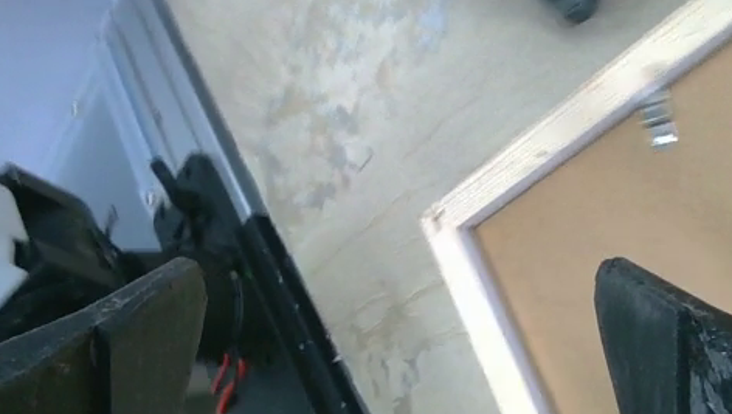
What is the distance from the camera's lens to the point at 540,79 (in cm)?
26.8

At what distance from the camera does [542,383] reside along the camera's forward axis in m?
0.246

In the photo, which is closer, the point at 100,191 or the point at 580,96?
the point at 580,96

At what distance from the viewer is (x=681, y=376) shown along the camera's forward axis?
0.332 ft

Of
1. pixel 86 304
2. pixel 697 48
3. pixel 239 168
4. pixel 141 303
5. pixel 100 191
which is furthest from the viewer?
pixel 100 191

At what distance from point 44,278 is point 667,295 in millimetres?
250

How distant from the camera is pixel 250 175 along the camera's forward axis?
42.0cm

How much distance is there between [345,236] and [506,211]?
107 mm

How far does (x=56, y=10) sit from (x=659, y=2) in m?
0.471

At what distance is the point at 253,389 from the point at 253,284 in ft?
0.190

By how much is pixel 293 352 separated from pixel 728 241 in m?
0.223

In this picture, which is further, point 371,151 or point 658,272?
point 371,151

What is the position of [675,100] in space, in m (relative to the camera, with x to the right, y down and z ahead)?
(0.103, -0.036, 0.218)

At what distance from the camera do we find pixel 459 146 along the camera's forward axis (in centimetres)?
29.7

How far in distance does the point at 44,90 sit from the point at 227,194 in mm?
270

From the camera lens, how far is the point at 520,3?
278 mm

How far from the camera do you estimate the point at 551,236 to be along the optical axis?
24.9cm

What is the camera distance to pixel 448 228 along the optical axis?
272 millimetres

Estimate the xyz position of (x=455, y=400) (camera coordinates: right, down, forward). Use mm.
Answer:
(39, 84, 289)

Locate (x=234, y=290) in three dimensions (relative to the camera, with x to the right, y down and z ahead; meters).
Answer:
(-0.072, 0.046, 0.377)

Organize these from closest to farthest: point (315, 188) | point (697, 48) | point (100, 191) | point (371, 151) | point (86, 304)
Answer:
point (697, 48) → point (86, 304) → point (371, 151) → point (315, 188) → point (100, 191)

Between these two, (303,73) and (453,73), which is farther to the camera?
(303,73)

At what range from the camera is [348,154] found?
1.147 ft
